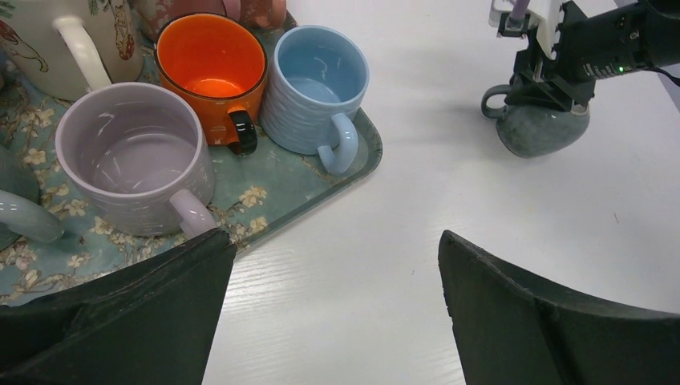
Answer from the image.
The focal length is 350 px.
To help someone find the grey mug located at column 26, row 220, should I tell them to look right of the lilac ceramic mug located at column 131, row 146 in the image?
no
From the camera's perspective, is 'to the left of the grey mug located at column 26, row 220' a wrong description of where the lilac ceramic mug located at column 131, row 146 is?
yes
